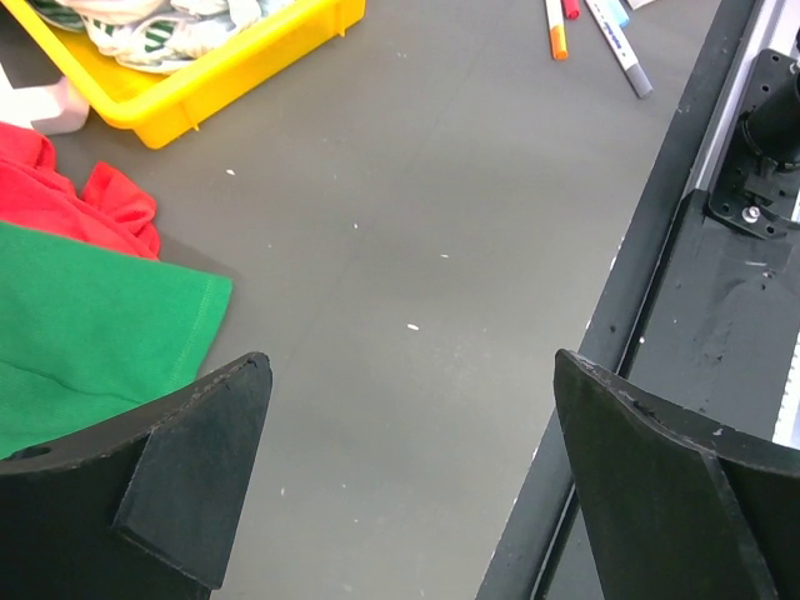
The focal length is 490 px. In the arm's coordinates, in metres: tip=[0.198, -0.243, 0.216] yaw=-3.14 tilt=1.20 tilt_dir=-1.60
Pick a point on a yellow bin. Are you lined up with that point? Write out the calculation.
Yellow bin: pixel (159, 106)
Going straight down, the gripper lands at: (388, 422)
Error right in the picture ≈ -0.161 m
Error up in the picture ≈ 0.197 m
Picture right, in the arm's axes = (cos(yaw), sin(yaw)) = (cos(-3.14), sin(-3.14)) = (-1.000, -0.002)
Picture up, in the arm's axes = (-sin(yaw), cos(yaw)) = (0.002, -1.000)
Move = error right × picture right + error up × picture up = -0.161 × (-1.000, -0.002) + 0.197 × (0.002, -1.000) = (0.161, -0.197) m
Goal = tip + move = (0.198, -0.243) + (0.161, -0.197) = (0.359, -0.440) m
Distance to move = √(0.161² + (-0.197)²) = 0.254 m
Lined up (within 0.02 m)? 0.254 ≥ 0.02, so no
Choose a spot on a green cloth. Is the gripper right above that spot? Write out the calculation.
Green cloth: pixel (106, 331)
Going straight down, the gripper lands at: (388, 422)
Error right in the picture ≈ -0.167 m
Error up in the picture ≈ 0.042 m
Picture right, in the arm's axes = (cos(yaw), sin(yaw)) = (cos(-3.14), sin(-3.14)) = (-1.000, -0.002)
Picture up, in the arm's axes = (-sin(yaw), cos(yaw)) = (0.002, -1.000)
Move = error right × picture right + error up × picture up = -0.167 × (-1.000, -0.002) + 0.042 × (0.002, -1.000) = (0.167, -0.042) m
Goal = tip + move = (0.198, -0.243) + (0.167, -0.042) = (0.365, -0.285) m
Distance to move = √(0.167² + (-0.042)²) = 0.172 m
Lined up (within 0.02 m)? 0.172 ≥ 0.02, so no
